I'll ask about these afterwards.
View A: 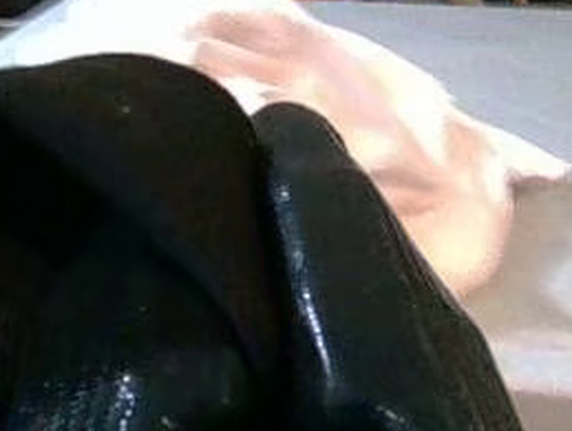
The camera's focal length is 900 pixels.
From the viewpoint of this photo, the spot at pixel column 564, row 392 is 14.7 in away.
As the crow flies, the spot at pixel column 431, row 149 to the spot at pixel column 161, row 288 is 13.6 in.
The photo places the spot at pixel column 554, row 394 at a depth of 14.7 in.
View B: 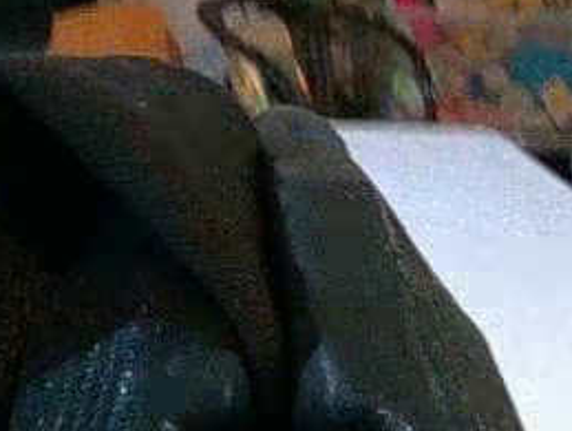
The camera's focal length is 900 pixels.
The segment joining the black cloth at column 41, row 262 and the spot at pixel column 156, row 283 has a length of 0.5 in.
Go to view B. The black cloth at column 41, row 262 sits 3.0 in from the camera.
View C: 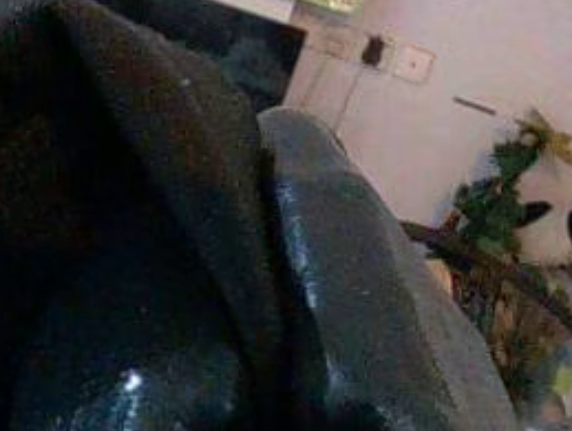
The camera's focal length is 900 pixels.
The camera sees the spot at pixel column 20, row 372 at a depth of 2.6 in.
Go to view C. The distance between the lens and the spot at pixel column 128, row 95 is 2.7 in.
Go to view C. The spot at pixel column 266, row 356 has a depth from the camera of 2.4 in.
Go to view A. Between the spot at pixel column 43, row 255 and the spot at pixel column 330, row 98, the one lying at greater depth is the spot at pixel column 330, row 98.
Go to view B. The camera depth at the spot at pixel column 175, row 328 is 2.6 in.
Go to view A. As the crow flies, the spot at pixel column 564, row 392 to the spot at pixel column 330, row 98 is 5.7 in.
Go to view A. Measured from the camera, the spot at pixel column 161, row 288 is 2.6 in away.
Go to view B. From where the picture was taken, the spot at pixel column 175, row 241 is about 2.8 in away.
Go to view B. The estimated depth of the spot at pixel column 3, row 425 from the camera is 2.9 in.
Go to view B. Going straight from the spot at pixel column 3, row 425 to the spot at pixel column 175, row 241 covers 0.8 in.
